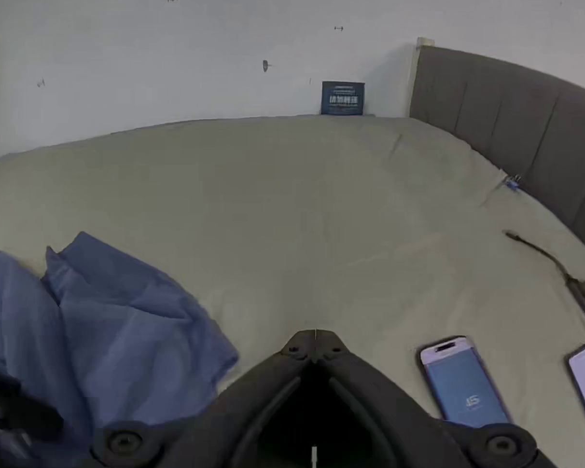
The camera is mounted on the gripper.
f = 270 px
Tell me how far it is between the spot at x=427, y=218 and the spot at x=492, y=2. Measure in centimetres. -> The distance of the spot at x=427, y=218 from the spot at x=492, y=2 is about 125.6 cm.
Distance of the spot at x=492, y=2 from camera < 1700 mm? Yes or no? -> yes
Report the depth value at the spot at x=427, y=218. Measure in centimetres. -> The spot at x=427, y=218 sits 42.8 cm from the camera.
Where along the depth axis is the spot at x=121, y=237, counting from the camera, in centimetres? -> From the viewpoint of this photo, the spot at x=121, y=237 is 40.5 cm away.
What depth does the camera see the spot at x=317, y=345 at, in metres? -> The distance from the camera to the spot at x=317, y=345 is 0.098 m.
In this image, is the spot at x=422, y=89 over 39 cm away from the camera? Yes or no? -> yes
